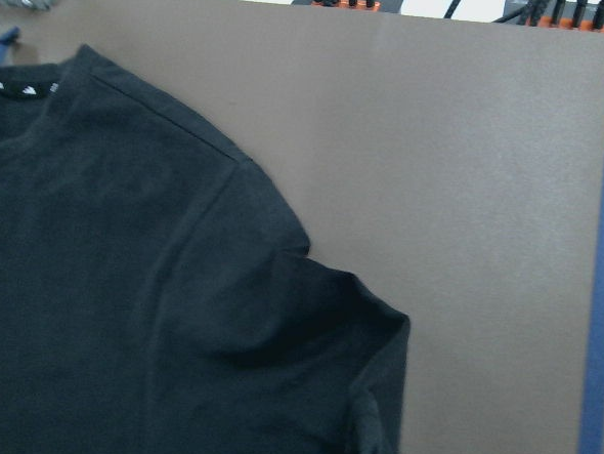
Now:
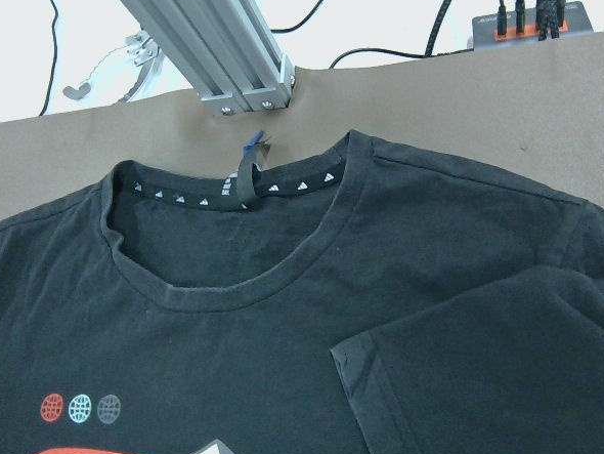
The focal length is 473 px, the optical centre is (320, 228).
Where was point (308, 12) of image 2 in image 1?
out of view
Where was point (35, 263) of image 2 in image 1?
out of view
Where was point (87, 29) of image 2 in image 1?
out of view
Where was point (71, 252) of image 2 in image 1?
out of view
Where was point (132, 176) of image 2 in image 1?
out of view
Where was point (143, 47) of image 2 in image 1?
out of view
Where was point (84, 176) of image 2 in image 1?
out of view
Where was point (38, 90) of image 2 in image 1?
out of view
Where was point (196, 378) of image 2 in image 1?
out of view
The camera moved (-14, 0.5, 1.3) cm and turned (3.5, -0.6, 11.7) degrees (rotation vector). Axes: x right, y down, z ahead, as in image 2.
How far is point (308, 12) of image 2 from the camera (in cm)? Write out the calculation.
Match in image 1: out of view, so can't triangulate
Estimated depth: about 53.4 cm
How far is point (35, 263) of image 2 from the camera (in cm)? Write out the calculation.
Match in image 1: out of view, so can't triangulate
Estimated depth: about 36.4 cm
